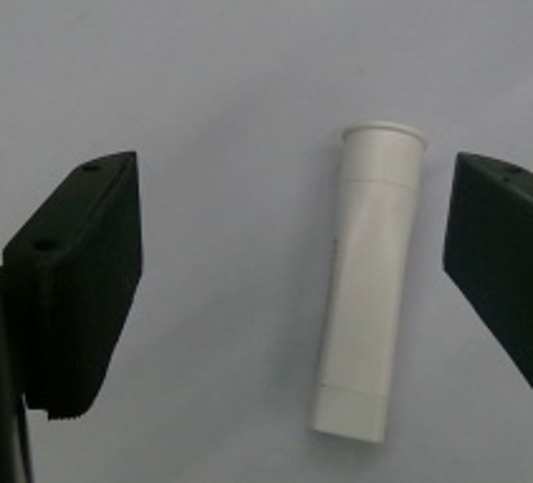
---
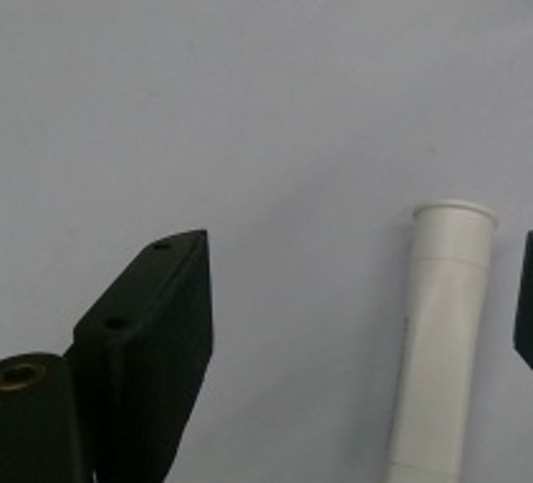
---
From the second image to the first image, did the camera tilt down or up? down
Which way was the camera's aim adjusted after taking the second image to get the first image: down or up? down
